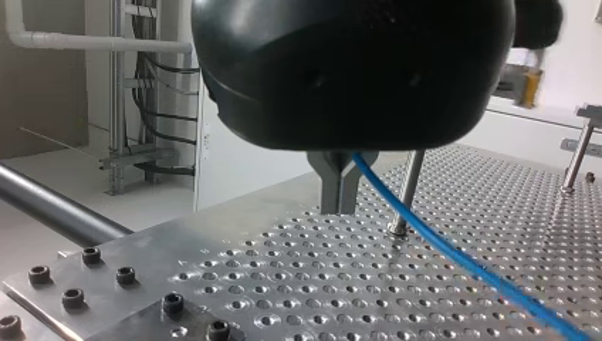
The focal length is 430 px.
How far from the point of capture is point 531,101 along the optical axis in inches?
14.37

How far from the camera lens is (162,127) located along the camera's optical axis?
6.892 feet

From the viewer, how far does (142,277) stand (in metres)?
0.24

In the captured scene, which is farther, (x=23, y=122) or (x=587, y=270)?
(x=23, y=122)

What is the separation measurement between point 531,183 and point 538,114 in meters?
0.63

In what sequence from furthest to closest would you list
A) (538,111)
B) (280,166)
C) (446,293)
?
(280,166) → (538,111) → (446,293)

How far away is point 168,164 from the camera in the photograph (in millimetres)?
2143

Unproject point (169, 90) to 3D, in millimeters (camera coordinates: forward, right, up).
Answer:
(2027, -639, 440)

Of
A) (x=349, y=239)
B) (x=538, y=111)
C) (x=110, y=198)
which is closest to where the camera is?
(x=349, y=239)

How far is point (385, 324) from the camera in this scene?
237 mm

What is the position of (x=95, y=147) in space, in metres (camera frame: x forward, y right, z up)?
(2.537, -1.231, 0.217)

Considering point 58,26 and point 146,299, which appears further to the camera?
point 58,26

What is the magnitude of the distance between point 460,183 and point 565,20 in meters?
0.94

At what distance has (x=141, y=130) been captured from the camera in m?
2.07

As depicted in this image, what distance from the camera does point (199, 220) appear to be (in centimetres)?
32.3

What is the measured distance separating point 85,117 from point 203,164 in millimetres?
1188

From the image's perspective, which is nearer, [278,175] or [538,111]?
[538,111]

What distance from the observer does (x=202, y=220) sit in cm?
32.3

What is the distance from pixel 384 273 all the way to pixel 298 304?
0.07 m

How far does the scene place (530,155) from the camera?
1.12 meters

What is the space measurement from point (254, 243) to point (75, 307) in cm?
12.0

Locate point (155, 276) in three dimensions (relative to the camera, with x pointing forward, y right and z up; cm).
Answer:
(24.6, -8.6, -5.3)

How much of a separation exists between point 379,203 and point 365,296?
165mm
